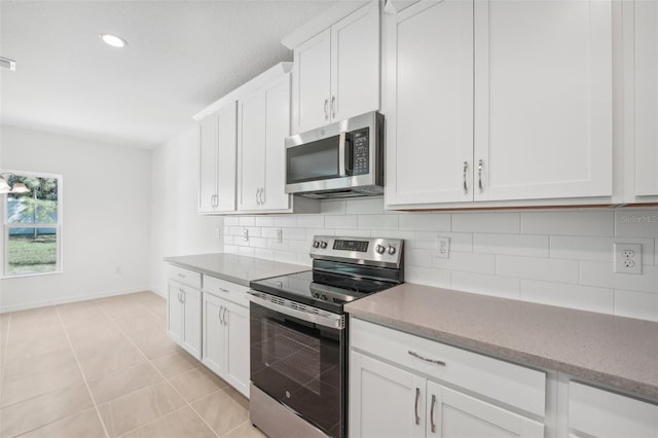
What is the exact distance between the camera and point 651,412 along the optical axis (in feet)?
2.45

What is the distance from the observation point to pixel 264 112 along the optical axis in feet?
7.41

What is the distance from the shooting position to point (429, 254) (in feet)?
5.61

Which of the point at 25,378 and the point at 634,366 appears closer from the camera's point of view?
the point at 634,366

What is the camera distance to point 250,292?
1805 millimetres

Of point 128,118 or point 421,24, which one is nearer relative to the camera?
point 421,24

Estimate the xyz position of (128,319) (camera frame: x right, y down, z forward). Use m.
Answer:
(-2.55, 1.27, 3.75)

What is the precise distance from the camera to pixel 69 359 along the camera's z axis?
2699mm

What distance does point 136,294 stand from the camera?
4.95 metres

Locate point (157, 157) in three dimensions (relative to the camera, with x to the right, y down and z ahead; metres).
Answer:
(-2.92, -1.04, 5.03)

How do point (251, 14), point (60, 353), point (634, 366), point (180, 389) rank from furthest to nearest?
point (60, 353), point (180, 389), point (251, 14), point (634, 366)

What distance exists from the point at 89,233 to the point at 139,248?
73 centimetres

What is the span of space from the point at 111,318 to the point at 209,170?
8.33 ft

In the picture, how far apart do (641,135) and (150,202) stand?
598 centimetres

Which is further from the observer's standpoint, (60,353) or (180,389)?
(60,353)

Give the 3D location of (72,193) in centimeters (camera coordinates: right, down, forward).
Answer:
(-385, -38, 443)

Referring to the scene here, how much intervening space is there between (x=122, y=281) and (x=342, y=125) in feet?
16.7

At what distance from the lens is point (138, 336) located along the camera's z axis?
10.6ft

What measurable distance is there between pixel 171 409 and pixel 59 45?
2665mm

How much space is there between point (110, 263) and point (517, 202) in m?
5.72

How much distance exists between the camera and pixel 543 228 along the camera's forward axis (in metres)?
1.37

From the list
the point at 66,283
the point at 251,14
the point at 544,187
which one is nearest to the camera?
the point at 544,187

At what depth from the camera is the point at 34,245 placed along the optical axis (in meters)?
4.22
